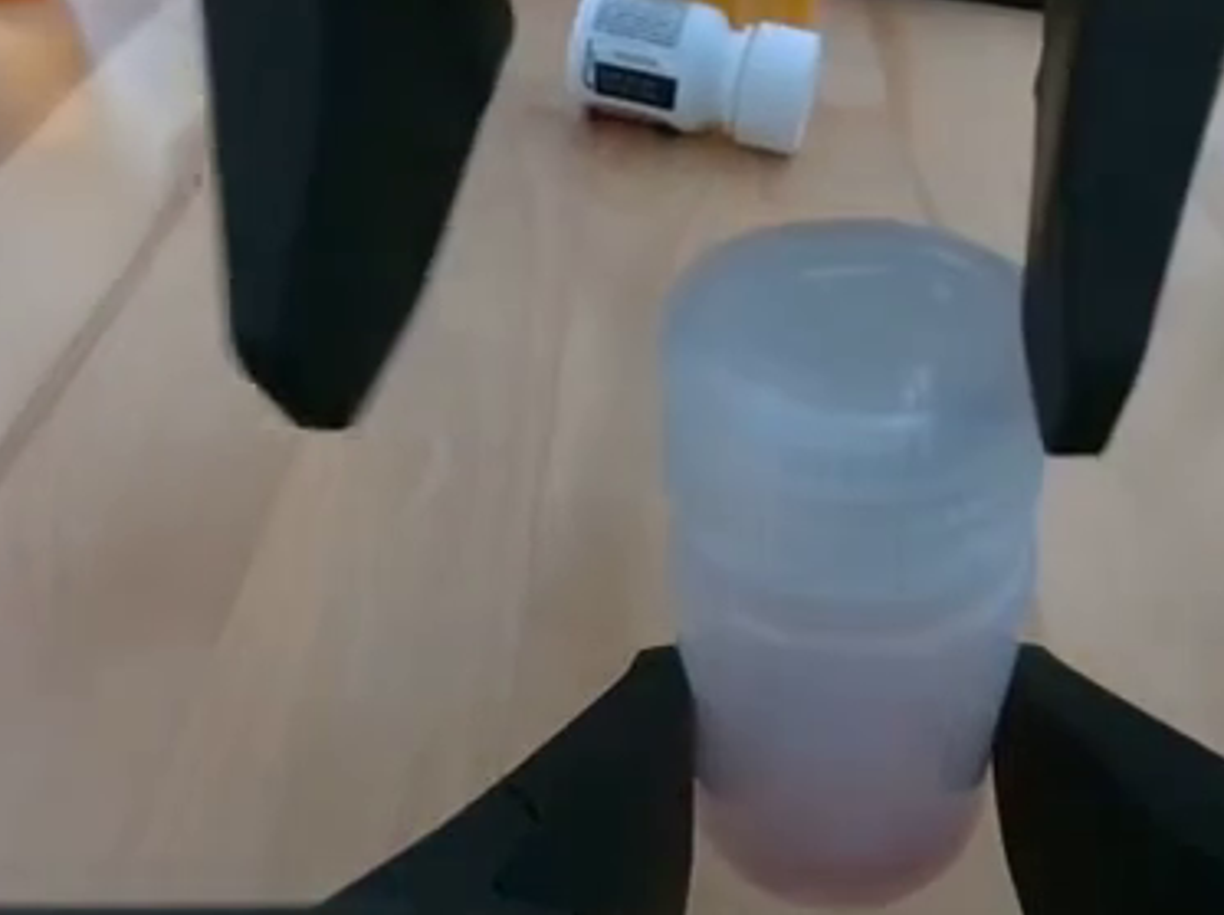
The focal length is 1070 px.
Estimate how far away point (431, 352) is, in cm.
22.7
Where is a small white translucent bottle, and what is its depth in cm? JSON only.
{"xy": [848, 424], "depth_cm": 7.7}
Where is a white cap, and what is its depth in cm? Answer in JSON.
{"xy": [782, 54], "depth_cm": 29.2}
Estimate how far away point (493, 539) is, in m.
0.191
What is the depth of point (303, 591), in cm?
17.7
